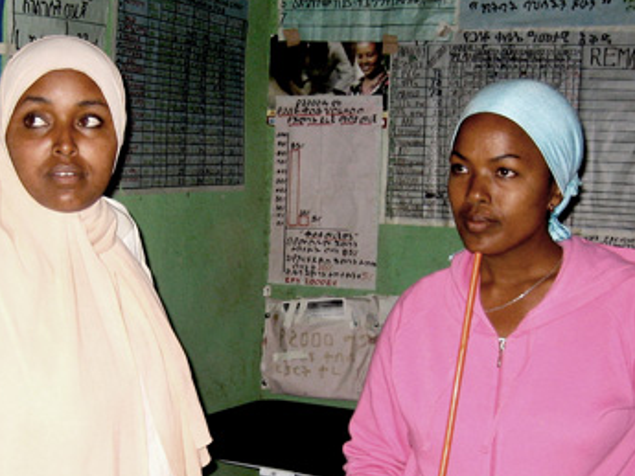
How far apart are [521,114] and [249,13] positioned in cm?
192

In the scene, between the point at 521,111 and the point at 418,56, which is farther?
the point at 418,56

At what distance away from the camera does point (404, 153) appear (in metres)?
3.17

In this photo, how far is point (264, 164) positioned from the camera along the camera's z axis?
332cm

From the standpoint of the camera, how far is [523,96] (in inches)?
55.9

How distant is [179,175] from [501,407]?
166cm

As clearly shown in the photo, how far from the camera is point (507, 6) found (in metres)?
3.03

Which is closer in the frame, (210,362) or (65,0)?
(65,0)

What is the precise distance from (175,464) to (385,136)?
1.92 m

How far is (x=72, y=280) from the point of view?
4.66 ft

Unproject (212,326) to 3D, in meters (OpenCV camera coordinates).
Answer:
(-0.33, 0.28, 3.03)

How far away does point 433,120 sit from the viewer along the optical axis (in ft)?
10.3

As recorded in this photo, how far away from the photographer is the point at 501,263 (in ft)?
4.80

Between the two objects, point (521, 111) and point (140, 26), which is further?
point (140, 26)

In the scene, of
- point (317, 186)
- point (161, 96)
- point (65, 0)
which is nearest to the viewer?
point (65, 0)

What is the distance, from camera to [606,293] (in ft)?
4.59

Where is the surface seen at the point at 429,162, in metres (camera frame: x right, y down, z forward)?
(0.36, -0.24, 3.15)

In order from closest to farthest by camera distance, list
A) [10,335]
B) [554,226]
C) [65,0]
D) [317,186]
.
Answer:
[10,335] → [554,226] → [65,0] → [317,186]

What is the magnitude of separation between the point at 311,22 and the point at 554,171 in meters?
1.96

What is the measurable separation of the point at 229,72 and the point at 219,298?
2.37 feet

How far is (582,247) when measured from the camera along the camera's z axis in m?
1.49

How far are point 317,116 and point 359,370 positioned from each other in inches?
33.9

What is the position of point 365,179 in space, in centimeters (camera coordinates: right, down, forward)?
(16, -19, 321)
